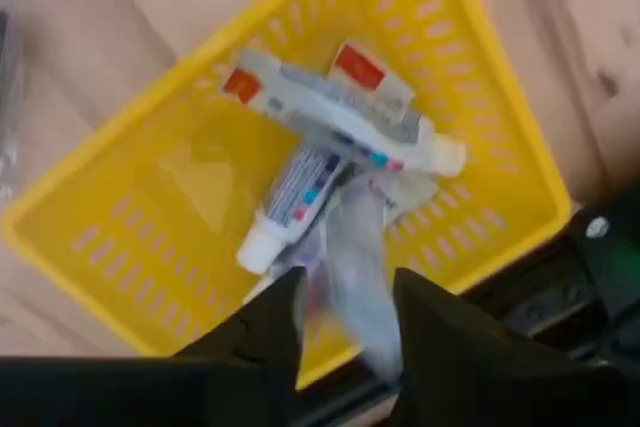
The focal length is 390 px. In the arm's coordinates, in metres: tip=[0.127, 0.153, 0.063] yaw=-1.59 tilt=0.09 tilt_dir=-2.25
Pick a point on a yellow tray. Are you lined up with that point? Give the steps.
Yellow tray: at (129, 224)
Spot straight below the gripper: (340, 219)
Gap right in the image ≈ -0.082 m
Gap up in the image ≈ -0.003 m
Image right, in the arm's axes = (cos(yaw), sin(yaw)) = (cos(-1.59), sin(-1.59)) = (-0.019, -1.000)
Image up, in the arm's axes = (-sin(yaw), cos(yaw)) = (1.000, -0.019)
Move = gap right × image right + gap up × image up = -0.082 × (-0.019, -1.000) + (-0.003) × (1.000, -0.019) = (-0.001, 0.082) m
New position = tip + move = (0.127, 0.153) + (-0.001, 0.082) = (0.126, 0.235) m
Distance to move = √((-0.001)² + 0.082²) = 0.082 m
Lined up (within 0.02 m)? 0.082 ≥ 0.02, so no
